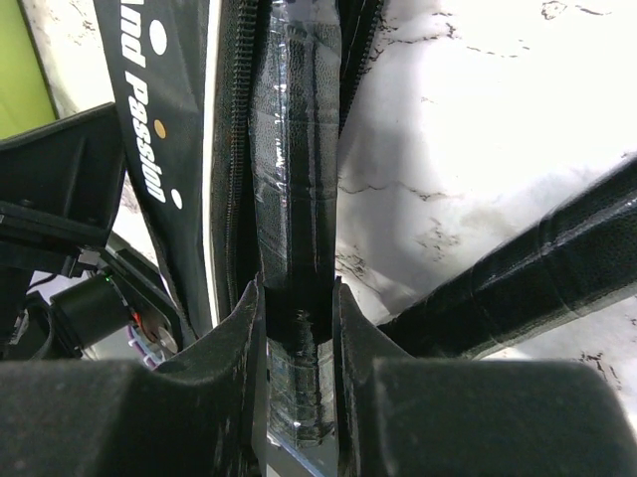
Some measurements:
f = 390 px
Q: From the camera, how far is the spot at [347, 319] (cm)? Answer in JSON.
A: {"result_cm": 10}
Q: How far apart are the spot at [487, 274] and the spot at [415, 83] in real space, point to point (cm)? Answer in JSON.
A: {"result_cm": 6}
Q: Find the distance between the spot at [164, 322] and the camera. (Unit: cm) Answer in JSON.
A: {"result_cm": 36}
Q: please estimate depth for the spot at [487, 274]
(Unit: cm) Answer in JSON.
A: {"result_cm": 11}
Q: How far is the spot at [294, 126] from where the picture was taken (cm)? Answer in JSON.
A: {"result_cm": 11}
